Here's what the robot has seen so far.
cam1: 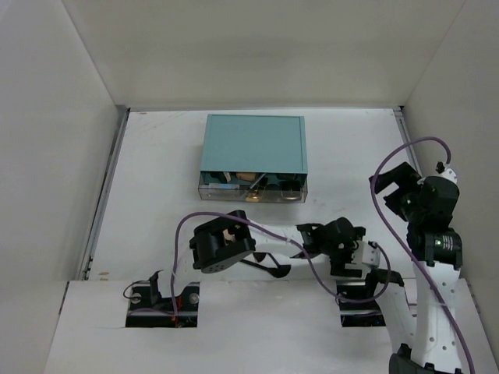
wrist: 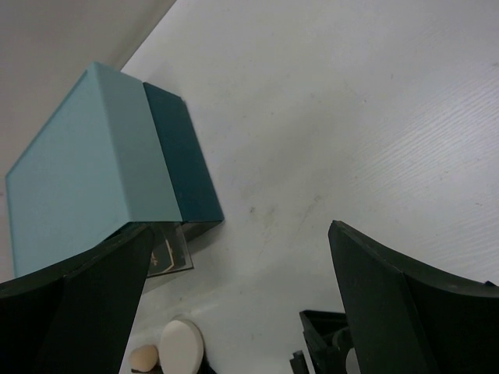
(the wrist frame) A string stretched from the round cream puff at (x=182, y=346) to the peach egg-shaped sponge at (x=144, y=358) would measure 8.5 centimeters.
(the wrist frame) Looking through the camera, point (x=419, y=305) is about 7.0 centimeters away.
